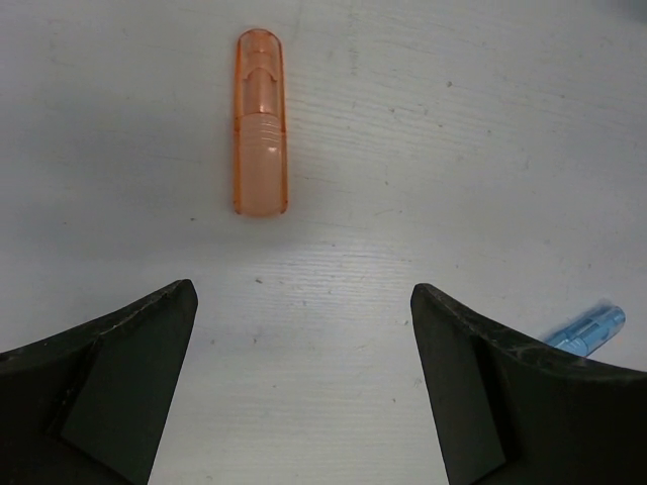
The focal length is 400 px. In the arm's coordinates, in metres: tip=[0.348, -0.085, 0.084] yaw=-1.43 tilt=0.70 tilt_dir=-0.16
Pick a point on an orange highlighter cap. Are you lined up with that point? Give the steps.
Orange highlighter cap: at (259, 103)
Spot straight below the gripper: (276, 250)
Error right in the picture ≈ -0.009 m
Error up in the picture ≈ 0.073 m
Picture right, in the arm's axes = (cos(yaw), sin(yaw)) = (cos(-1.43), sin(-1.43)) = (0.140, -0.990)
Picture up, in the arm's axes = (-sin(yaw), cos(yaw)) = (0.990, 0.140)
Move = error right · picture right + error up · picture up = -0.009 · (0.140, -0.990) + 0.073 · (0.990, 0.140) = (0.071, 0.019) m
Goal = tip + move = (0.348, -0.085) + (0.071, 0.019) = (0.419, -0.066) m
Distance to move = √(0.071² + 0.019²) = 0.073 m
Lined up (within 0.02 m)? 0.073 ≥ 0.02, so no
